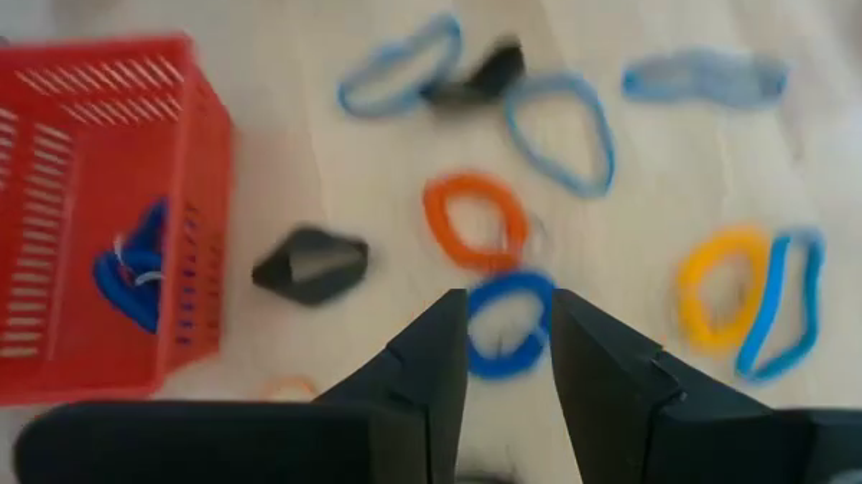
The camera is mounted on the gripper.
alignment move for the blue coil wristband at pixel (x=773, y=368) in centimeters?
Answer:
12.7 centimetres to the right and 7.2 centimetres down, then it's aligned.
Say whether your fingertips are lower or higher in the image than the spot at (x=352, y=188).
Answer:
In the image, the fingertips appear lower than the spot at (x=352, y=188).
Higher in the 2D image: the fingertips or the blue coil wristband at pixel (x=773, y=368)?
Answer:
In the 2D image, the fingertips appear higher than the blue coil wristband at pixel (x=773, y=368).
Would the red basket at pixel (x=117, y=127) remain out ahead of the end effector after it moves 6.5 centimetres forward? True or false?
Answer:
True
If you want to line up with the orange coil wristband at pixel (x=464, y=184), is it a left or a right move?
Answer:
My answer: left.
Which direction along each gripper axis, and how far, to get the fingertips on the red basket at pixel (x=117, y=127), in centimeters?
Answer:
The fingertips will meet the red basket at pixel (x=117, y=127) after a gripper-frame move of 20.2 centimetres to the left, 2.2 centimetres up and 16.0 centimetres forward.
